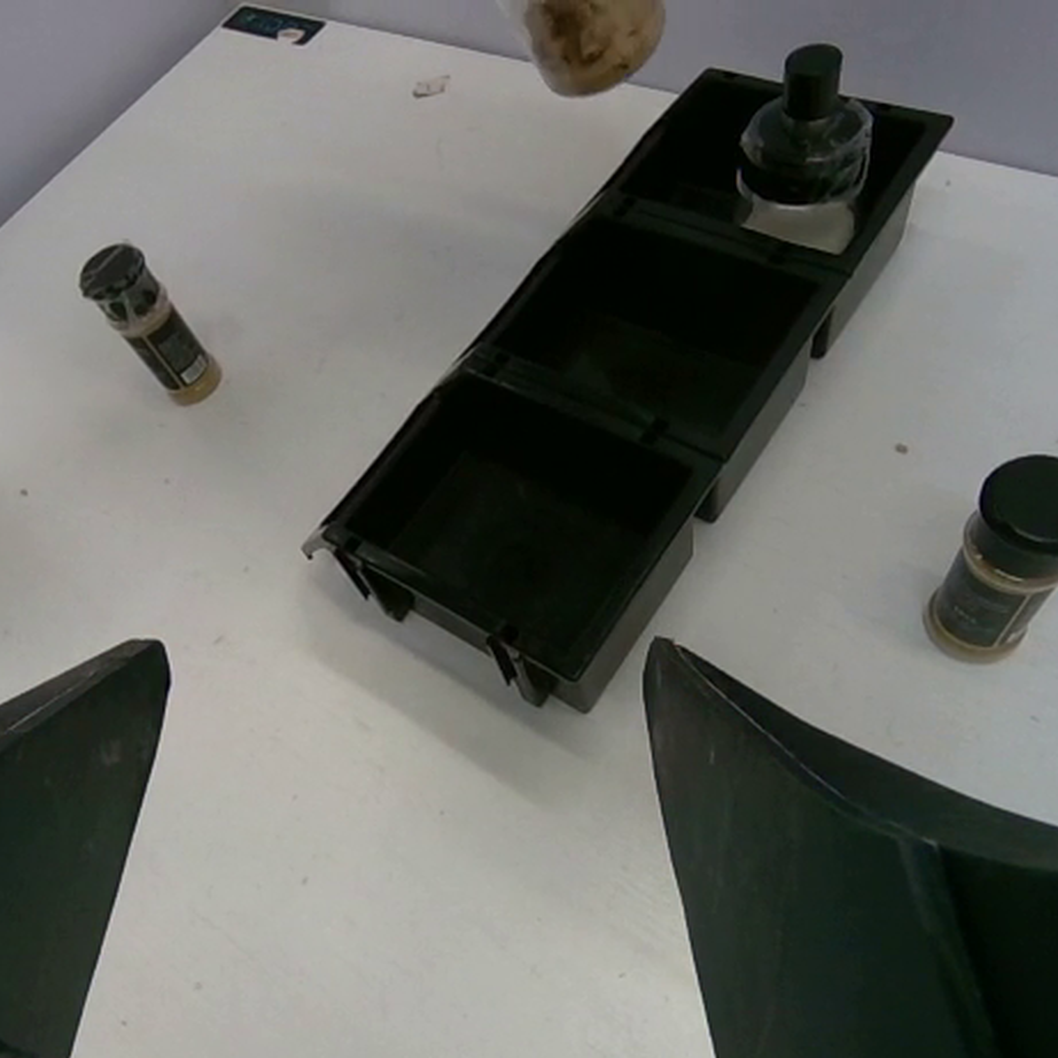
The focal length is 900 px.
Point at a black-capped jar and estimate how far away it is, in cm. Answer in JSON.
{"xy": [1045, 510], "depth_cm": 32.1}
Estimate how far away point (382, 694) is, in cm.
46.2
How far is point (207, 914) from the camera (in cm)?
42.6
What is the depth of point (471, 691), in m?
0.45
